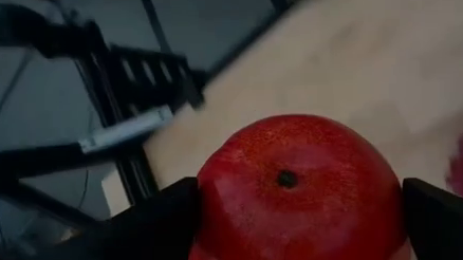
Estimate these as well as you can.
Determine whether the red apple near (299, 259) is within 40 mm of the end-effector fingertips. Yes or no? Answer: yes
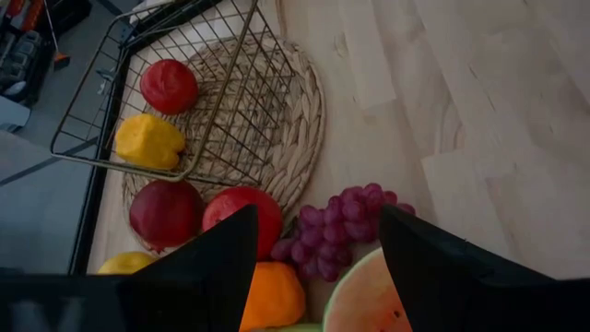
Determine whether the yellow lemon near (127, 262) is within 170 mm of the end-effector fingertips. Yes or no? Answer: no
